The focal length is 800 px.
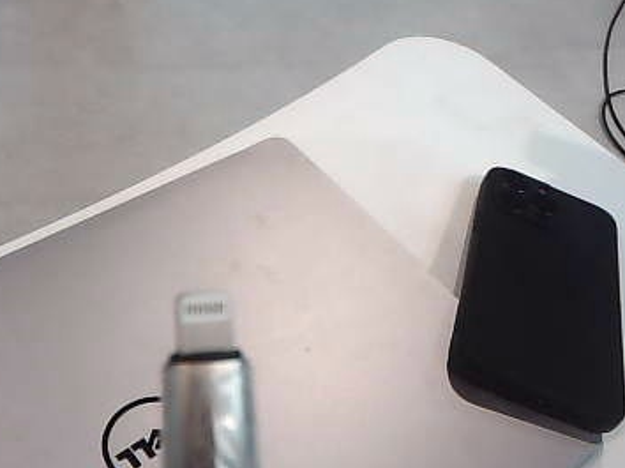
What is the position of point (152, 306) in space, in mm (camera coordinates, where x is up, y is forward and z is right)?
(-32, 356, -71)

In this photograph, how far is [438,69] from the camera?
1.806 feet

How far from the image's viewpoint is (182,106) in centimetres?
151.3

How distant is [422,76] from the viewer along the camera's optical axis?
1.779ft

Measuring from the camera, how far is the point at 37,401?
0.316 metres

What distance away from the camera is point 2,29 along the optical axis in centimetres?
156.0

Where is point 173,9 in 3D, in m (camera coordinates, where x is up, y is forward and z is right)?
(0.477, 1.709, -0.295)

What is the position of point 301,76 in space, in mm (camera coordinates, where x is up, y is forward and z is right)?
(321, 1642, -24)

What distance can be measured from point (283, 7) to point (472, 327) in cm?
152.8

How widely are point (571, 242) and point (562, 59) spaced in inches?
60.19

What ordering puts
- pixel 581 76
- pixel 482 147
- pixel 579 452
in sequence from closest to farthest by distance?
pixel 579 452, pixel 482 147, pixel 581 76

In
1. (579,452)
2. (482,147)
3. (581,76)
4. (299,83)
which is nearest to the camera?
(579,452)

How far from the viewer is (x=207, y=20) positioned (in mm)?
1707

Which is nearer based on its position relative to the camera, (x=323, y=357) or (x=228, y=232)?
(x=323, y=357)

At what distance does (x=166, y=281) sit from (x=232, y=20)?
144.4 cm

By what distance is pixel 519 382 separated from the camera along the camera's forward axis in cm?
35.4

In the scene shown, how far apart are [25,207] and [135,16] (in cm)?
56.5

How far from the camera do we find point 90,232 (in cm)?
37.6

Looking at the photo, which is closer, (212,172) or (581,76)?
(212,172)

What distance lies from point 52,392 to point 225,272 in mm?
96

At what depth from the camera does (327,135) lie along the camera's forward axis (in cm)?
48.4

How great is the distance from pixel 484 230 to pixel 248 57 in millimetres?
1296

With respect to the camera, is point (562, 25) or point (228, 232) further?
point (562, 25)
